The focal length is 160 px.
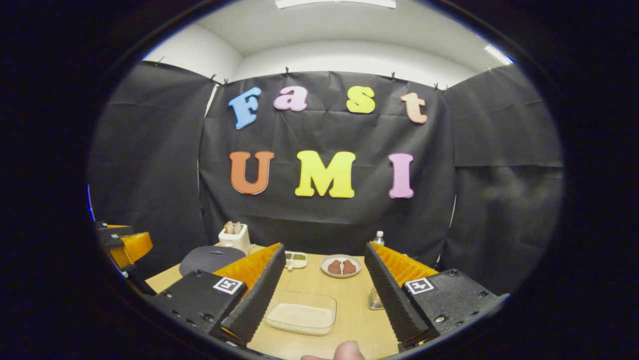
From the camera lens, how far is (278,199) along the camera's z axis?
3.175 feet

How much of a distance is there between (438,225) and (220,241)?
1.330 meters

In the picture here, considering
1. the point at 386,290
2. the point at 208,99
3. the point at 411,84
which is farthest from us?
the point at 411,84

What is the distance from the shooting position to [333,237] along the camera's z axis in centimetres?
94.5

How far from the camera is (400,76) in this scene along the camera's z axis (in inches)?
37.34

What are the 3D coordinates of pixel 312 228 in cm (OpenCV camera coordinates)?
(-5.5, 31.3, 95.2)

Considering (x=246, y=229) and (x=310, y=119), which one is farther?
(x=310, y=119)

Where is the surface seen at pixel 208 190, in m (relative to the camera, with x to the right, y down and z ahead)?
(-0.807, 0.055, 0.934)

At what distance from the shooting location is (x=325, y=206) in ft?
3.152

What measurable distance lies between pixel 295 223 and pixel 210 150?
0.828m

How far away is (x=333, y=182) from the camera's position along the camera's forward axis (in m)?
0.974

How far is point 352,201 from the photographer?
95.2 cm

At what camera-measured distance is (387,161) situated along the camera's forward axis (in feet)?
3.103

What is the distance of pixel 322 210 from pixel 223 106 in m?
1.129

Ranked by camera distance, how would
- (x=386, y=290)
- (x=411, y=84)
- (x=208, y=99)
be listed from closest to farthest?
(x=386, y=290)
(x=208, y=99)
(x=411, y=84)

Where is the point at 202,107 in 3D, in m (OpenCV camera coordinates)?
(-0.819, -0.595, 0.750)

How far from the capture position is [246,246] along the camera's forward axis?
0.742 m

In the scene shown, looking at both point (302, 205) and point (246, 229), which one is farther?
point (302, 205)

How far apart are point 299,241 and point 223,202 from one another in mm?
597

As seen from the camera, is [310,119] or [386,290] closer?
[386,290]

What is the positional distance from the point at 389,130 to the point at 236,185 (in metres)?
1.091

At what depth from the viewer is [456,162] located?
0.848 metres

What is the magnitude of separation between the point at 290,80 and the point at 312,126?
19.81 inches
